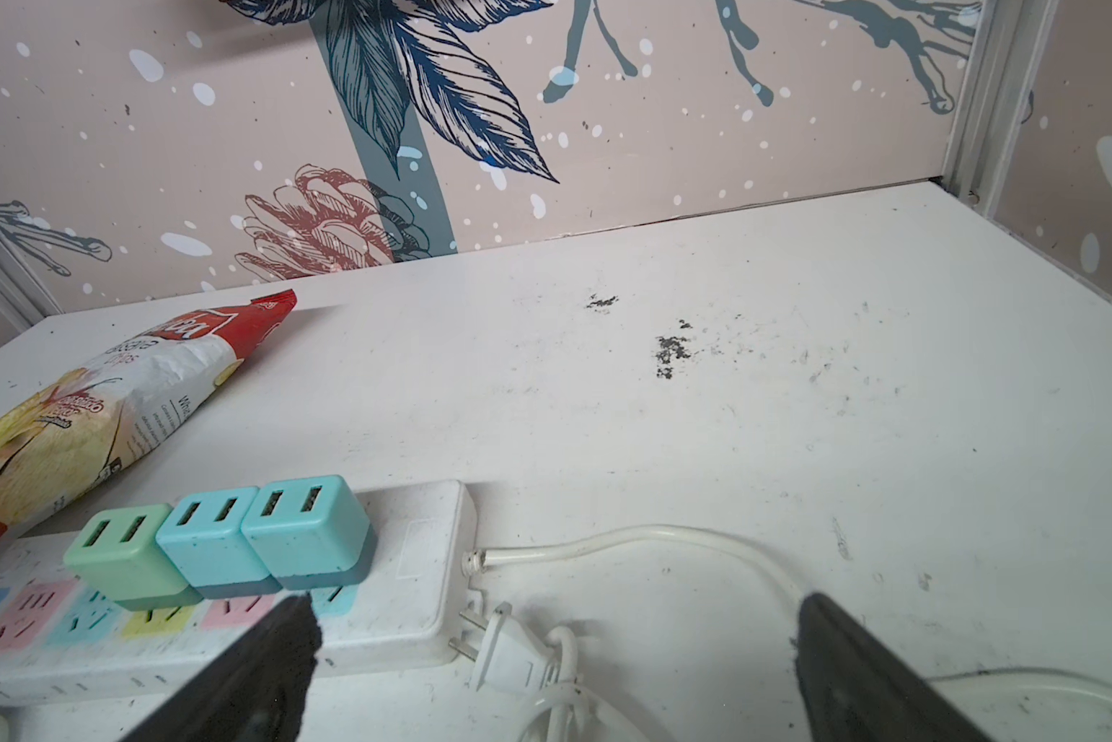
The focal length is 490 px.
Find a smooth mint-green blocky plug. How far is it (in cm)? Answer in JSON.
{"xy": [117, 559], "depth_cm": 21.1}
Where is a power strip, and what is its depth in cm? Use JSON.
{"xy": [31, 640], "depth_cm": 23.9}
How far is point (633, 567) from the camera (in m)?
0.240
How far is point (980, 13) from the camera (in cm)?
44.4
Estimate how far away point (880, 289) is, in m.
0.372
